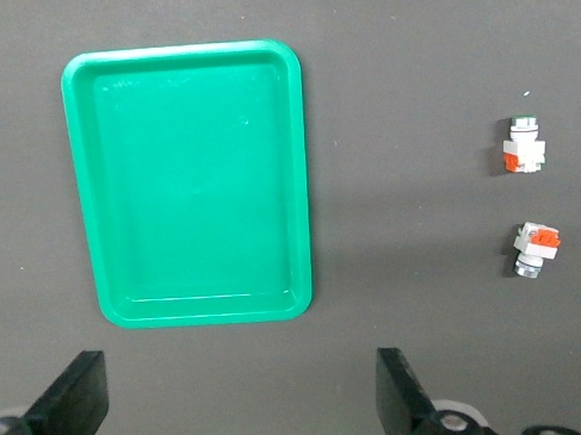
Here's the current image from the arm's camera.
Query: Which way should the orange marking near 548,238 be pushed to move it toward the middle of the photo, right or left?
Result: left
Query: Which thirds line could the green tray near 187,140 reach without crossing the centre of the frame: right or left?
Result: left
